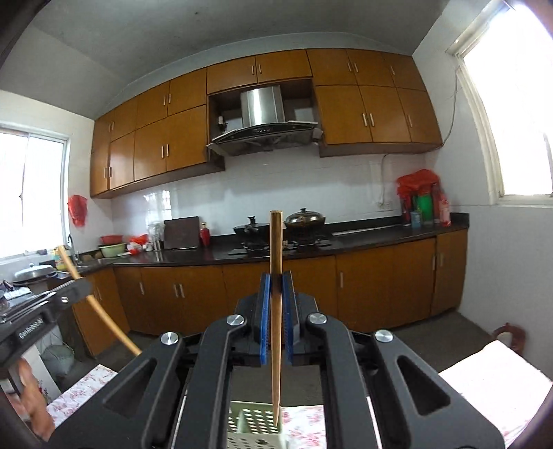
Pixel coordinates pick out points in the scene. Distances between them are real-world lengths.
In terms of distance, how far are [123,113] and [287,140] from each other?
5.956 ft

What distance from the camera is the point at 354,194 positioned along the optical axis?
185.5cm

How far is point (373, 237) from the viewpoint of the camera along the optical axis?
1.465m

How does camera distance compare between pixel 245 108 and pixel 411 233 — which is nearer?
pixel 411 233

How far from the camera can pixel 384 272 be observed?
1.301 m

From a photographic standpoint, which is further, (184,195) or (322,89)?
(184,195)

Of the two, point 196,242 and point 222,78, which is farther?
point 196,242

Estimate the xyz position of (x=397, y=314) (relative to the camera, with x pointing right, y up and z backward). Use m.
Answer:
(0.909, -0.680, -1.311)

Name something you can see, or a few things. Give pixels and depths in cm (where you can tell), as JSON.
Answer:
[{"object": "pale green perforated utensil holder", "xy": [254, 427]}, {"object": "steel range hood", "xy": [264, 121], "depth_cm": 155.9}]

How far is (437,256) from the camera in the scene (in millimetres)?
1241

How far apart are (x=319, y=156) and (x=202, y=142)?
1.047 meters

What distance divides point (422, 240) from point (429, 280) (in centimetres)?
32.9

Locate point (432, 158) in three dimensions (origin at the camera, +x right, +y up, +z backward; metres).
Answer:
(1.532, 0.649, -1.599)

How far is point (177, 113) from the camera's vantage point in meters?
1.572

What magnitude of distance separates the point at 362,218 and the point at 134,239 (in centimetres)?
236.4

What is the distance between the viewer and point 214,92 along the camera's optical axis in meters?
1.531

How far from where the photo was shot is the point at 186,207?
2.021 metres

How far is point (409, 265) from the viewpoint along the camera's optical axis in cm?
127.8
